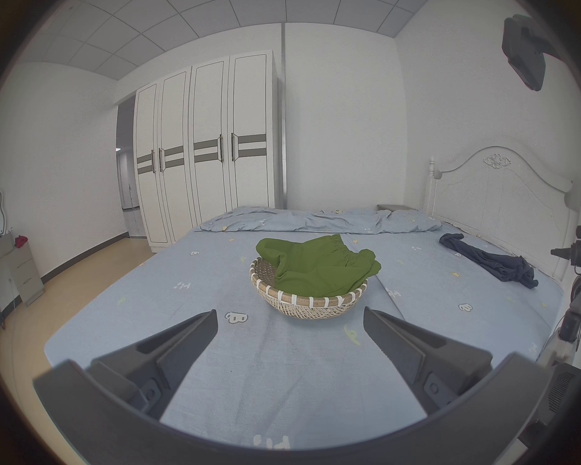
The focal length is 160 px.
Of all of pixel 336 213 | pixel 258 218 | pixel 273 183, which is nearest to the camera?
pixel 258 218

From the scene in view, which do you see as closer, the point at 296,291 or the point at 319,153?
the point at 296,291

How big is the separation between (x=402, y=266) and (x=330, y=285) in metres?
0.376

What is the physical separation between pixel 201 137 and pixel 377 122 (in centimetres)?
194.7

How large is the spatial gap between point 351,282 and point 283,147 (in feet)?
5.702

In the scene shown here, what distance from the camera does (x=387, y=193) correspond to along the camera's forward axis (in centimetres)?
182.0

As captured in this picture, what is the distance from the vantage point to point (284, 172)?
5.850ft

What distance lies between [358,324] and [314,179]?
1.720 m

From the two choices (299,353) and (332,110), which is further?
(332,110)

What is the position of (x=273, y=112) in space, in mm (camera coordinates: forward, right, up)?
(1220, -150, 1059)

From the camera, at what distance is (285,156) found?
1.729 meters

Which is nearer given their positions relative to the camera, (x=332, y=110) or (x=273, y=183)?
(x=273, y=183)

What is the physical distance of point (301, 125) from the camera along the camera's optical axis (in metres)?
1.620

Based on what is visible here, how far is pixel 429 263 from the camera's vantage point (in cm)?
51.5

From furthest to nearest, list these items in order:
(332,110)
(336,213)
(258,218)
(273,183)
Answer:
(332,110)
(273,183)
(336,213)
(258,218)

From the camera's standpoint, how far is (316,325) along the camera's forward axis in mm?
308

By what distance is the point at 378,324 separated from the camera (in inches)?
2.99

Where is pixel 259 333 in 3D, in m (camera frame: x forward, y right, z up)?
(0.289, -0.062, -0.202)

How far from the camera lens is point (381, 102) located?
1470mm

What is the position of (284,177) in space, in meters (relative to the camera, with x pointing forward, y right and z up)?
(1.799, -0.073, 0.631)

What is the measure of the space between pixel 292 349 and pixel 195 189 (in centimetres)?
156.6

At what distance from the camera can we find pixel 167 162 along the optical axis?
1.280 m

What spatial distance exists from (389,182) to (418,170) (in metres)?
0.398
